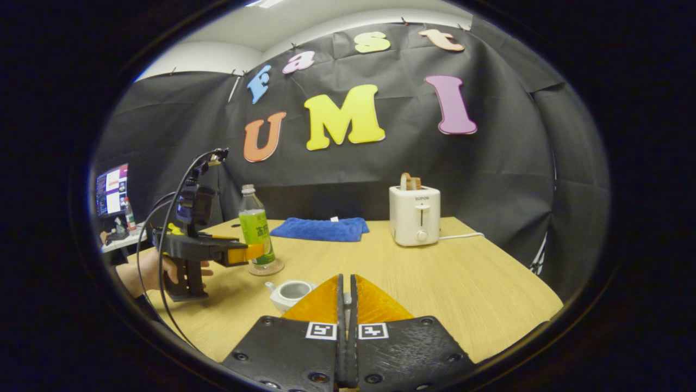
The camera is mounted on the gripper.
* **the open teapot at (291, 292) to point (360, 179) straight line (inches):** 24.1
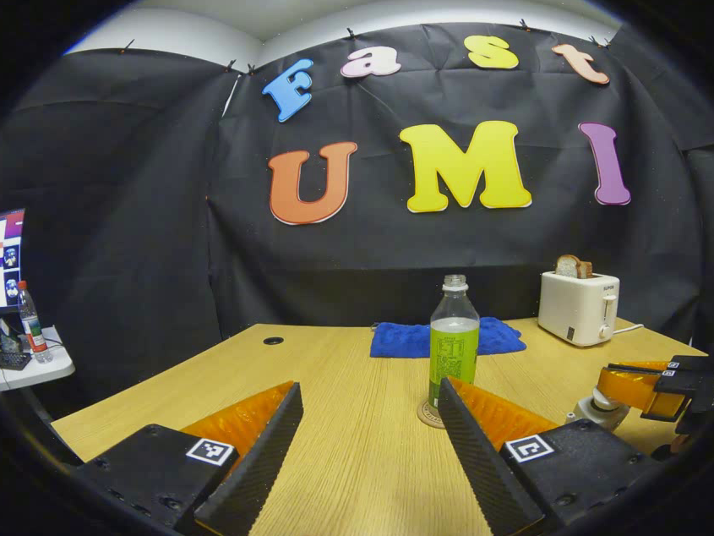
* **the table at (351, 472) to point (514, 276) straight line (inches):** 23.7
